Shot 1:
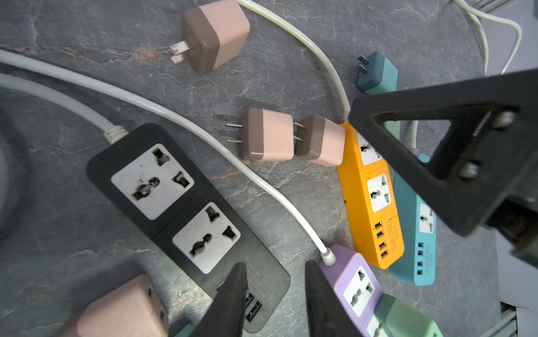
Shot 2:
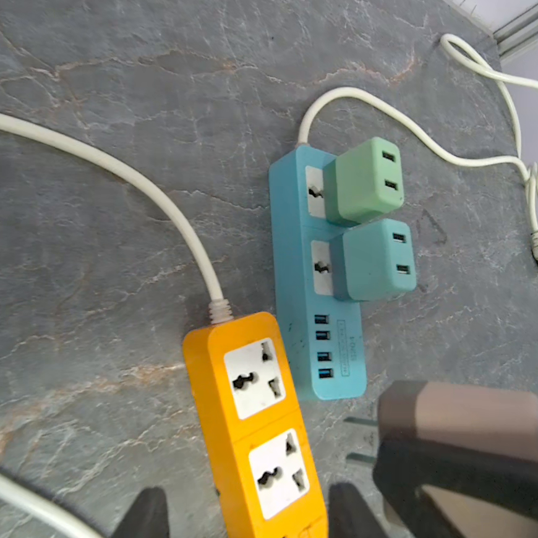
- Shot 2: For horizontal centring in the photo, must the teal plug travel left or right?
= left
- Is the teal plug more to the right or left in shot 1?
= right
